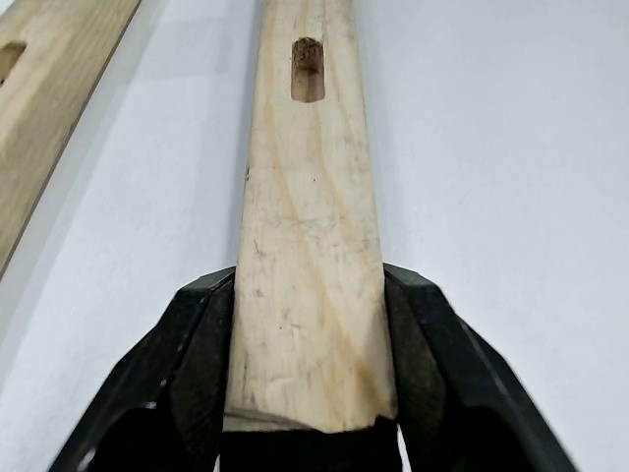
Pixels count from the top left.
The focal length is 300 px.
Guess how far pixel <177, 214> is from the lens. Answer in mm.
It's roughly 121 millimetres from the lens.
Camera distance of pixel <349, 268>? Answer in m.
Close to 0.08 metres.
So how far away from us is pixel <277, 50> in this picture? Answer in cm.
It's about 12 centimetres away.
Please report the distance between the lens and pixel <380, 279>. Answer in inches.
Around 3 inches.
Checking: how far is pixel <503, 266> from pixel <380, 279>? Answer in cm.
6 centimetres or so.
